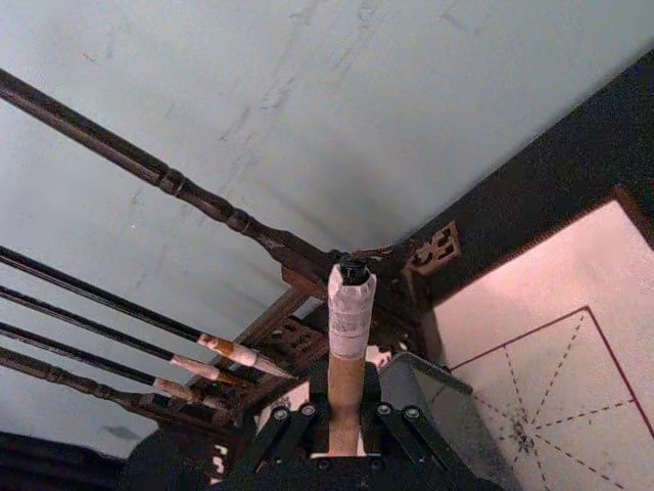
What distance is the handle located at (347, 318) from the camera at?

Looks like 127 millimetres.

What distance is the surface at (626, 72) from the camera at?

Looks like 257 millimetres.

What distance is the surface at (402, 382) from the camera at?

Looks like 203 millimetres.

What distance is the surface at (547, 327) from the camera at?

Looks like 220 millimetres.

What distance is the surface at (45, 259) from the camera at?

Looks like 428 millimetres.

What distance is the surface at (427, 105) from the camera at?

Looks like 291 millimetres.

